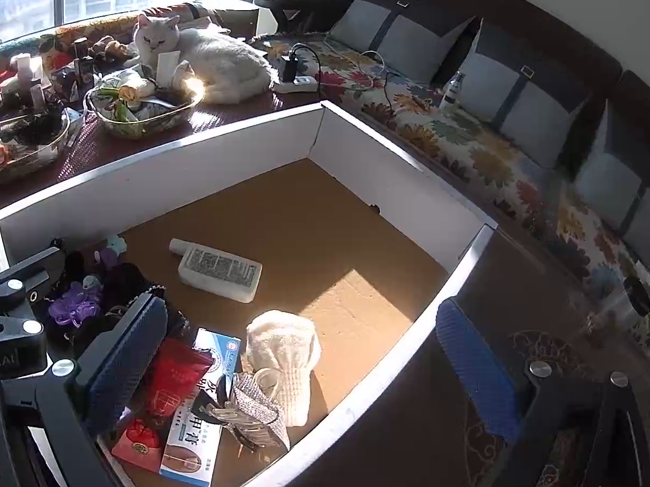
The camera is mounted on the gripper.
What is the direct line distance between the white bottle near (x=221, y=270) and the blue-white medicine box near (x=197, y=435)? 17.1 centimeters
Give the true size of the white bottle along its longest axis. 8.7 centimeters
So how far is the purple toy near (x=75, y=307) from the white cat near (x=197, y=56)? 73.9 centimeters
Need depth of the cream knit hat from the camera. 25.5 centimeters
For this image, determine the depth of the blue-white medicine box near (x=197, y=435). 20.3 centimeters
